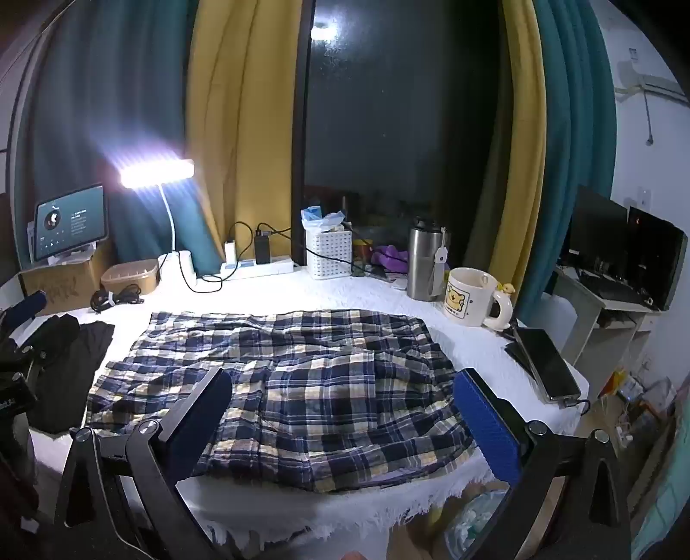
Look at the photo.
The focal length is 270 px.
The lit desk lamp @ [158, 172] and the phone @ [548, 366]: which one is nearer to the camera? phone
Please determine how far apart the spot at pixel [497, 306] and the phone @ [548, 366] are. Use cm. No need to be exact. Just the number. 16
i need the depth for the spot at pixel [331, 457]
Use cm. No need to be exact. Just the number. 21
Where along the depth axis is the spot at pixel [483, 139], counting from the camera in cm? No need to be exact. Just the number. 68
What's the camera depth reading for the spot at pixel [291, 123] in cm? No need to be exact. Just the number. 51
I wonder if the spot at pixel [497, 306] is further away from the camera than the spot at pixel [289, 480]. yep
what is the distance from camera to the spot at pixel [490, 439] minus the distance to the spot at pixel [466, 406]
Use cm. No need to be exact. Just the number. -2
